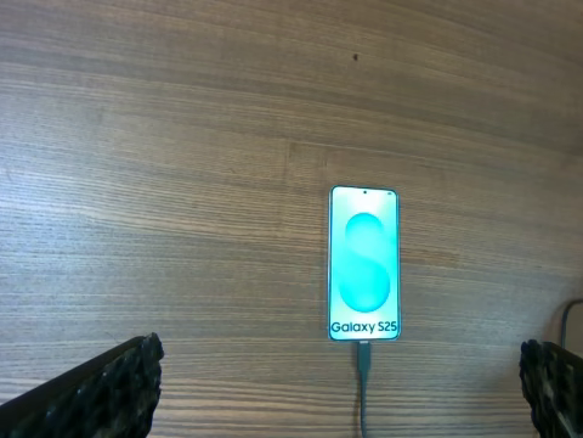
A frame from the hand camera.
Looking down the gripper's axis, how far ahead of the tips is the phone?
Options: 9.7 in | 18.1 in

9.7 in

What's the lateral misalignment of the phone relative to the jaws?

0.6 in right.

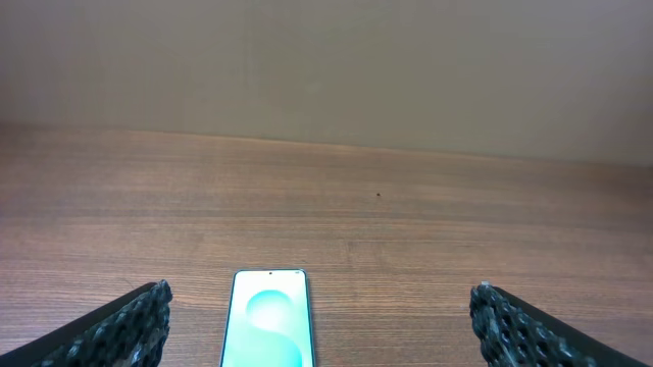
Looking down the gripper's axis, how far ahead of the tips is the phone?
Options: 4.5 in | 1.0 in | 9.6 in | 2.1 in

4.5 in

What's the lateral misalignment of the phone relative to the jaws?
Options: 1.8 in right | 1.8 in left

1.8 in left

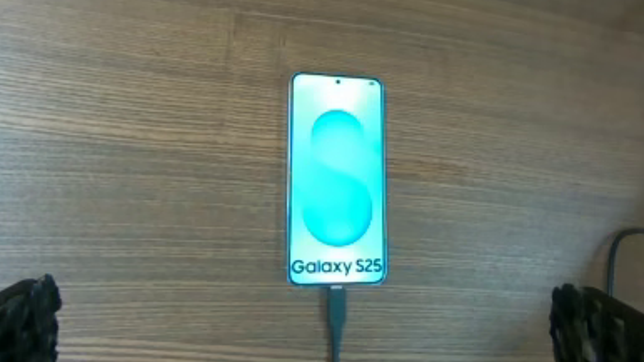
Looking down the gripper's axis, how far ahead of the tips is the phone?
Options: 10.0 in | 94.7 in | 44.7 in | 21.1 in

10.0 in

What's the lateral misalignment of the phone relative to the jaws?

0.6 in right.

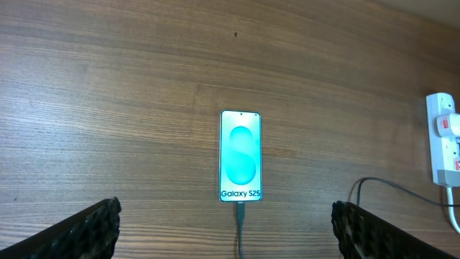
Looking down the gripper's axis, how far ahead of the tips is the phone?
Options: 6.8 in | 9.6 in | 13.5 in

9.6 in

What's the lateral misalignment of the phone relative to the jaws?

0.6 in right.

